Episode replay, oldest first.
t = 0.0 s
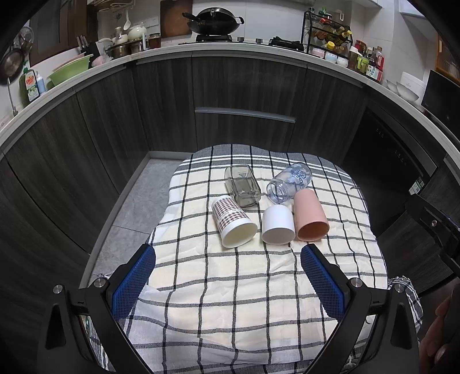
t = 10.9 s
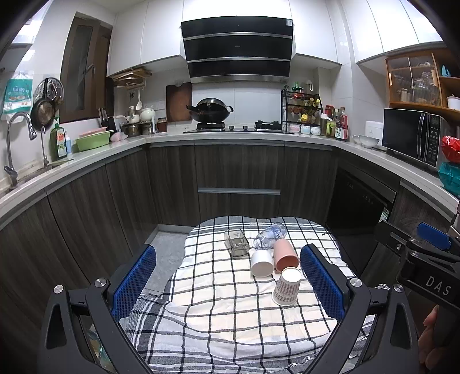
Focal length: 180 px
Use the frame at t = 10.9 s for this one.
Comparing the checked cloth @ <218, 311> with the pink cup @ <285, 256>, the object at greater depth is the pink cup.
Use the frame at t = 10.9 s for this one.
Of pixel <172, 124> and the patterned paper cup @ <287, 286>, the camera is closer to the patterned paper cup @ <287, 286>.
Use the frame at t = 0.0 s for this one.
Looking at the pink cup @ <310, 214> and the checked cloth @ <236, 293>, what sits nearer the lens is the checked cloth.
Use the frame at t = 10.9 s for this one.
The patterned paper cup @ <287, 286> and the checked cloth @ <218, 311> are 7.1 inches apart.
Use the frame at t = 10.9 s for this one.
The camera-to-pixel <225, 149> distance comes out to 44.4 inches.
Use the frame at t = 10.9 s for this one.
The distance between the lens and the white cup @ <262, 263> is 18.2 inches.
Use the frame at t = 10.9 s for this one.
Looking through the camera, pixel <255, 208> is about 50.6 inches away.
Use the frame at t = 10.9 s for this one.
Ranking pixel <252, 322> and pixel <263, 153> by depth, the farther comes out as pixel <263, 153>.
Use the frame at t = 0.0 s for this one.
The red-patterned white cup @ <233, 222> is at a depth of 12.3 inches.
